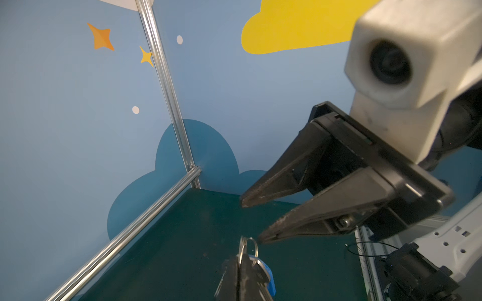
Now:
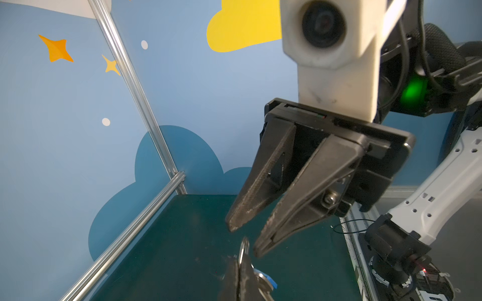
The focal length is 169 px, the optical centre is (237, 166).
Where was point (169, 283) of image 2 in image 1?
[177, 274]
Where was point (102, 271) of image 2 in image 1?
[116, 251]
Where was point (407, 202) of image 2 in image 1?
[436, 233]
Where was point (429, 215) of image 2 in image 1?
[463, 251]
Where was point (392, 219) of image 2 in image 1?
[418, 250]
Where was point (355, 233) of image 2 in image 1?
[371, 257]
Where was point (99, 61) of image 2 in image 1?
[136, 52]
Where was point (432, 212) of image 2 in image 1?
[466, 248]
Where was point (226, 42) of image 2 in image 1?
[259, 45]
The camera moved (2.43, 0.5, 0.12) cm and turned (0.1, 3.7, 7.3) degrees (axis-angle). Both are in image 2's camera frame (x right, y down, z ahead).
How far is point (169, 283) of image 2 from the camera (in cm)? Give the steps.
In image 1: (177, 274)
Lens distortion: small, but non-square pixels can throw off triangulation
Depth by eye: about 47.5 cm
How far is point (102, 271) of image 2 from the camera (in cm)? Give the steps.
In image 1: (116, 251)
Lens distortion: small, but non-square pixels can throw off triangulation
Depth by eye: about 46.9 cm
